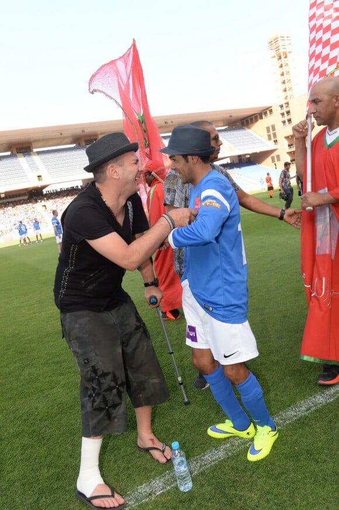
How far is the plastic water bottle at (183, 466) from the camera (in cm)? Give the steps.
Edge pixels: (173, 441), (187, 492)
Physical span ≈ 32.1 cm
Apparent span = √((187 - 173)² + (492 - 441)²) = 53 px
Focal length ≈ 410 px
Distance = focal length · physical span / apparent span = 410 · 32.1 / 53 = 248.3 cm
